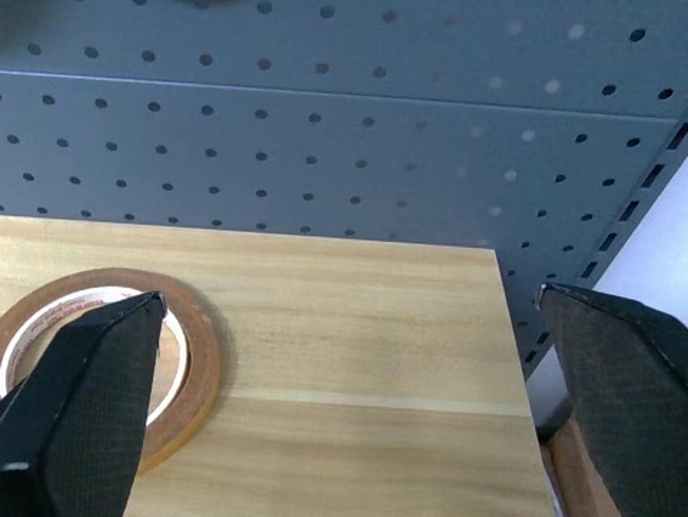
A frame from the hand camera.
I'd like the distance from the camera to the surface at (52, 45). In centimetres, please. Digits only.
22.9
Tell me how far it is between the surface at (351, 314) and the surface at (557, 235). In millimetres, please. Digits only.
124
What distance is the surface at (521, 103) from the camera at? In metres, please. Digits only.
0.252
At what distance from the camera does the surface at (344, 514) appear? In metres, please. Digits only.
0.216
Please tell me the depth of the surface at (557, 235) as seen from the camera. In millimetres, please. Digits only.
318
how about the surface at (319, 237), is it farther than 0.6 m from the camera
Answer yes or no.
no
